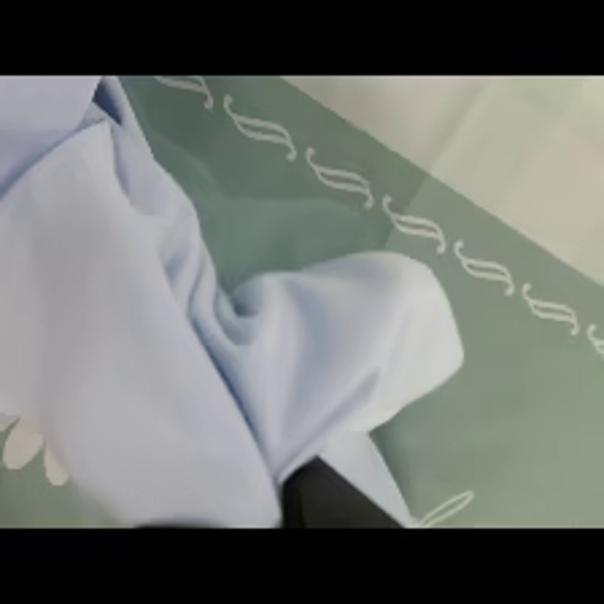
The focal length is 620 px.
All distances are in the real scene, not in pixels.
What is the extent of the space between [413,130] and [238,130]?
0.216 feet

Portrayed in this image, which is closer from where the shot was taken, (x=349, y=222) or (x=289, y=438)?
(x=289, y=438)

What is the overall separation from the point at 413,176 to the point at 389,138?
0.018 metres

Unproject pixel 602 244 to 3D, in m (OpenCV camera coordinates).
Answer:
(0.137, -0.037, 0.250)

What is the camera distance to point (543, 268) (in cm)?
25.2

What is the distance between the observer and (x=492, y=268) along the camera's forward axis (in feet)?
0.821

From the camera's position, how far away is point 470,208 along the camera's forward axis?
24.4cm

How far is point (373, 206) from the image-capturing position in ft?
0.795

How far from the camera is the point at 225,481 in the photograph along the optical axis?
0.114 metres

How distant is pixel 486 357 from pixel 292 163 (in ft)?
0.380

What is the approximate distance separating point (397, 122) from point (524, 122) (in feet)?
0.157

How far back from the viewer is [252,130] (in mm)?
225

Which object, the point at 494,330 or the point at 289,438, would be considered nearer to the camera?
the point at 289,438

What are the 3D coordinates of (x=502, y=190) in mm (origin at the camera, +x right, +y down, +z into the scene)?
(94, -57, 241)

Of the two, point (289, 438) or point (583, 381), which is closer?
point (289, 438)

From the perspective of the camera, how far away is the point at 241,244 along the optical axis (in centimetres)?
23.9

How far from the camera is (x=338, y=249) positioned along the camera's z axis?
0.247 m

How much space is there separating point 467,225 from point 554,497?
0.140 meters

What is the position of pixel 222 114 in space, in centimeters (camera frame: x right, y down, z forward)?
(-1.4, -7.9, 22.0)

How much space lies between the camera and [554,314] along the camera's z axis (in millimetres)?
258
